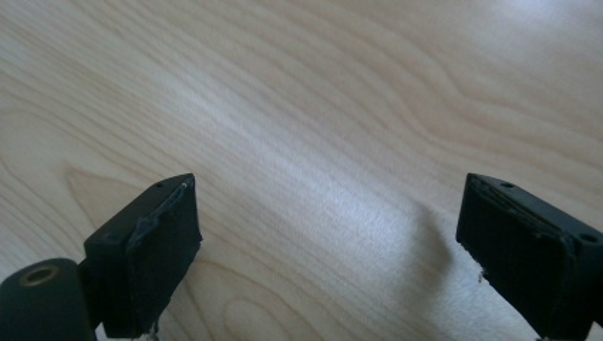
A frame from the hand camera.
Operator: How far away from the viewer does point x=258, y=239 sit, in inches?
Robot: approx. 4.2 inches
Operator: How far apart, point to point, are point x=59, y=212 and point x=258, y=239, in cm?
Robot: approx. 7.1 centimetres
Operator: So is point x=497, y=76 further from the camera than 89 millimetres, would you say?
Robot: yep
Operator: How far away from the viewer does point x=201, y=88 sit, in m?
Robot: approx. 0.129 metres
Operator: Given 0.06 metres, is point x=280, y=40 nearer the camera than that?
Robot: nope
